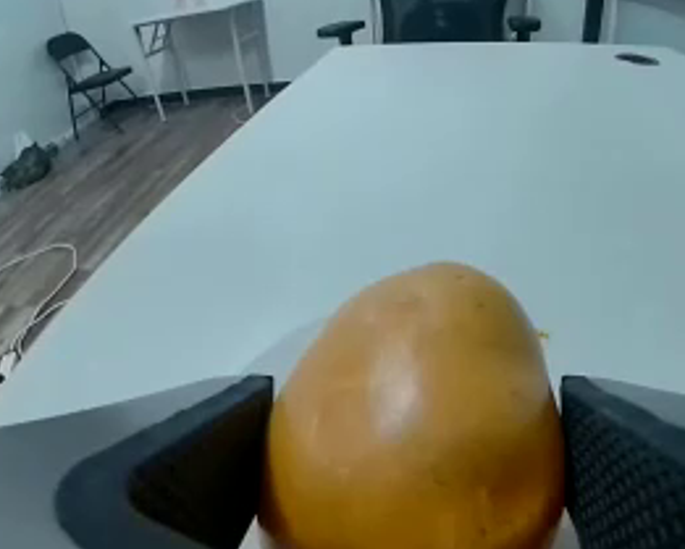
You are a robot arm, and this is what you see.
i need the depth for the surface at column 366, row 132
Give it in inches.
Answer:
13.6 inches
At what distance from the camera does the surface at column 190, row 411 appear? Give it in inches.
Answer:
3.1 inches
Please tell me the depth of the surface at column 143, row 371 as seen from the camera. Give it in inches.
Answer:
7.4 inches
